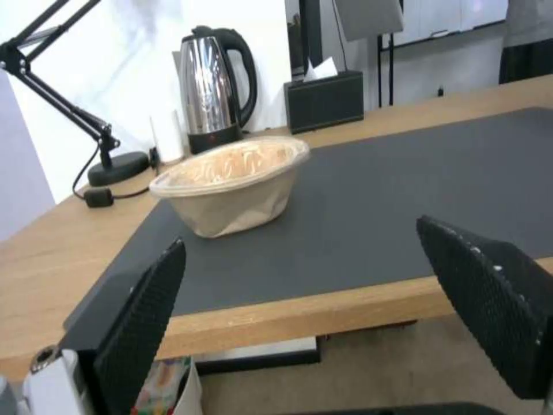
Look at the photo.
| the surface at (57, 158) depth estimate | 92 cm |
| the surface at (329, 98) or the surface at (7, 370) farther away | the surface at (329, 98) |
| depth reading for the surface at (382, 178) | 42 cm |
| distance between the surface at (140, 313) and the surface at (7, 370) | 32 cm |
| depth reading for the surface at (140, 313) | 9 cm |
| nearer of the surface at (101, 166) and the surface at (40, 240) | the surface at (40, 240) |
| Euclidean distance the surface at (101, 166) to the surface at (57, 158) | 34 cm |
